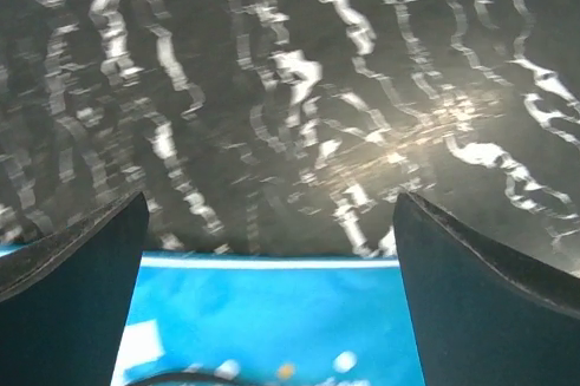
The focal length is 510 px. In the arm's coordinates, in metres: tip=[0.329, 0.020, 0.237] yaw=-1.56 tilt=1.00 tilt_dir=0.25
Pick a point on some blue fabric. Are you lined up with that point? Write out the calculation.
Blue fabric: pixel (293, 324)
Spot straight below the gripper: (382, 195)
Gap right in the image: about -0.051 m
Gap up in the image: about -0.082 m
Image right, in the arm's axes = (cos(yaw), sin(yaw)) = (cos(-1.56), sin(-1.56)) = (0.011, -1.000)
Image up, in the arm's axes = (-sin(yaw), cos(yaw)) = (1.000, 0.011)
Move = gap right * image right + gap up * image up = -0.051 * (0.011, -1.000) + (-0.082) * (1.000, 0.011) = (-0.083, 0.050) m
Goal = tip + move = (0.329, 0.020) + (-0.083, 0.050) = (0.246, 0.070) m
Length of the move = sqrt((-0.083)^2 + 0.050^2) = 0.097 m
Lined up (within 0.02 m)? 0.097 >= 0.02, so no
